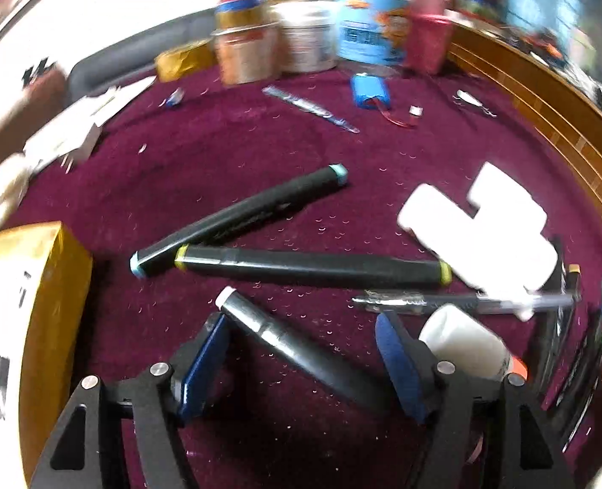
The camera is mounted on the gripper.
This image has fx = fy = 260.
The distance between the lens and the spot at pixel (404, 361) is 76mm.
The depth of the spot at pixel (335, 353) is 102mm.
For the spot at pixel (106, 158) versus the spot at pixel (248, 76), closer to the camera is the spot at pixel (106, 158).
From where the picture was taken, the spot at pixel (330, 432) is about 89mm away.
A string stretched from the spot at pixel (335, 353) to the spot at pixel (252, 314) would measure 39mm.
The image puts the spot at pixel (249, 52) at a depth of 250mm.
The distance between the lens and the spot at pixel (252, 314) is 111mm.
